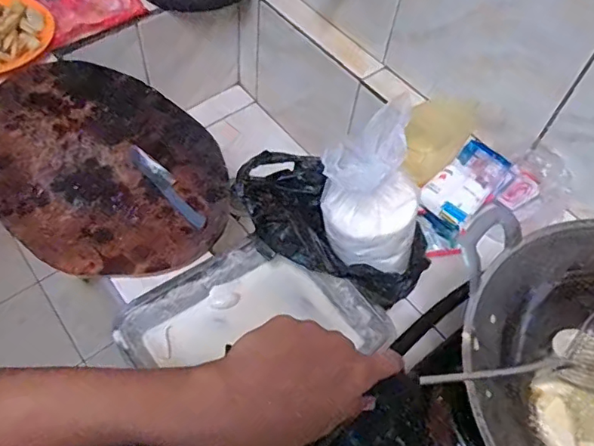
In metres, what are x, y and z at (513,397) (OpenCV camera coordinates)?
(0.192, 0.156, 0.477)

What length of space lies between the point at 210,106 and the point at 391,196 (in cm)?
76.9

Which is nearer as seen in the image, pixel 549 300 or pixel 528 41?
pixel 549 300

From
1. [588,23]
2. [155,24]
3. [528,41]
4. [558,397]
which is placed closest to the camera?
[558,397]

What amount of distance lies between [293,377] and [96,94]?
703 millimetres

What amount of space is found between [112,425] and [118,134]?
1.948 feet

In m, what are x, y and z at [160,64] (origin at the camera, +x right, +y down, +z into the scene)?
(-0.293, -0.339, 1.107)

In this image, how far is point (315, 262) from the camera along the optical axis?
653mm

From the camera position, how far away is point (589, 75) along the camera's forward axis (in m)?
0.676

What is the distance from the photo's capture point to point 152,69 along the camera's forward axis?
3.615ft

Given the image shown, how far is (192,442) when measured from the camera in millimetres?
274

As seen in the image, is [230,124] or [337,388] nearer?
[337,388]

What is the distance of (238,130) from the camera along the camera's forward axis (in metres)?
1.275

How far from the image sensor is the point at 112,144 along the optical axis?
0.776 m

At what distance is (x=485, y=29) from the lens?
2.535 ft

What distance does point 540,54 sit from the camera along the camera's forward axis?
718 mm

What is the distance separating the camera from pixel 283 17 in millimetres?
1082

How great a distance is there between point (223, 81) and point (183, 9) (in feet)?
0.800

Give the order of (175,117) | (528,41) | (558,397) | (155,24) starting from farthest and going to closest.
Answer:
(155,24) > (175,117) > (528,41) > (558,397)

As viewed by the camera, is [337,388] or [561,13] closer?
[337,388]

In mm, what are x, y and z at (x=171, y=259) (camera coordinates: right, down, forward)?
(-167, 49, 687)

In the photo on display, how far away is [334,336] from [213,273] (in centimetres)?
37.2

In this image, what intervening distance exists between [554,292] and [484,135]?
378 millimetres
